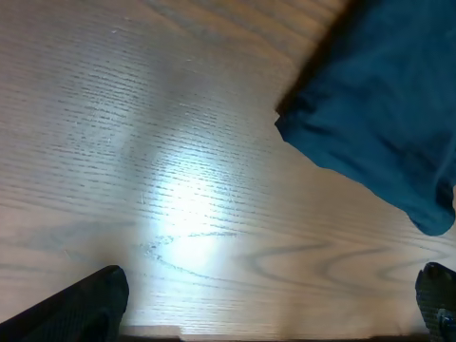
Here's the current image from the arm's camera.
How far away from the fingertips is the navy cloth seen at column 429, row 107 in centimetres?
26.6 centimeters
